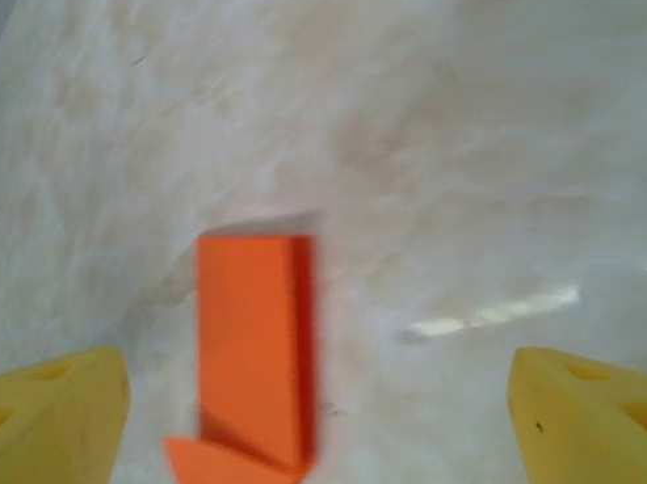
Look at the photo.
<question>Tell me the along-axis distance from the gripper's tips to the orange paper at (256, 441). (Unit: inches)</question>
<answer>3.6in.</answer>
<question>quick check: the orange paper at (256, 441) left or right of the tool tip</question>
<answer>Left, as far as I can tell.</answer>
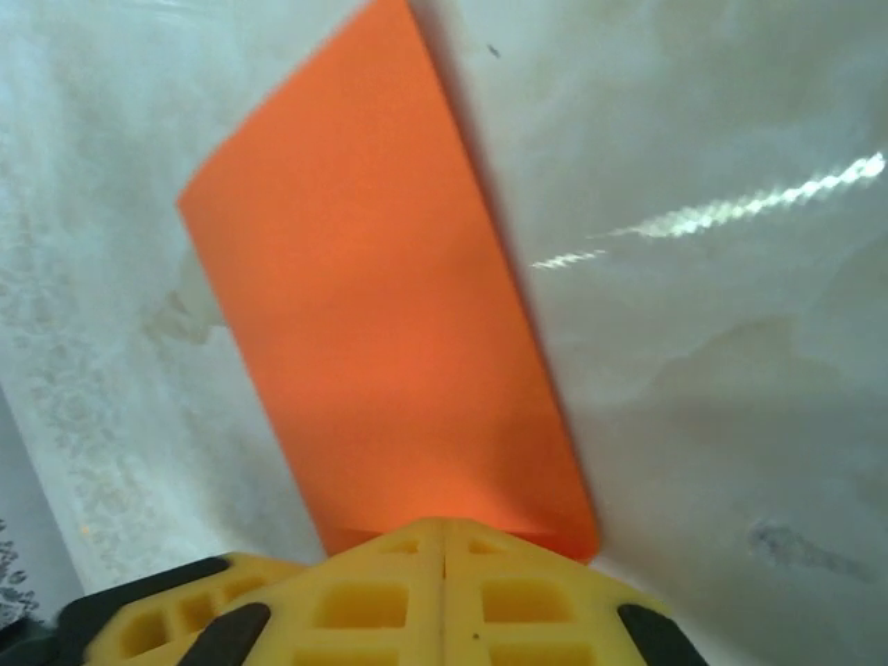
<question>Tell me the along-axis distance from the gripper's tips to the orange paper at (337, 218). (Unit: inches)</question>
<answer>1.6in.</answer>
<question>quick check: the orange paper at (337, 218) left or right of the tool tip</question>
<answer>Left, as far as I can tell.</answer>
